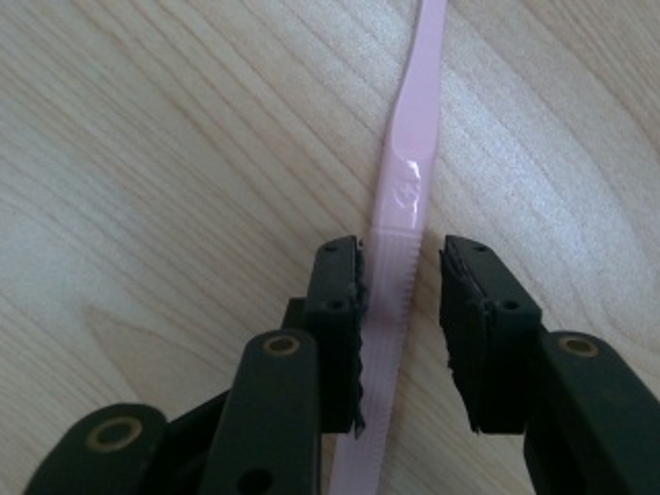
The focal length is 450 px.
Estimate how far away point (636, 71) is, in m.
0.11
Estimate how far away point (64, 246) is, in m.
0.12
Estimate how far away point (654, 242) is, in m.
0.11
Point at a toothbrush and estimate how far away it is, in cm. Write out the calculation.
Pixel: (413, 128)
Edge pixels: (368, 243), (417, 252)
Apparent span = √((417 - 368)² + (252 - 243)²) = 50 px
Actual span ≈ 1.1 cm
Distance from the camera = focal length × actual span / apparent span = 450 × 1.1 / 50 = 9.9 cm
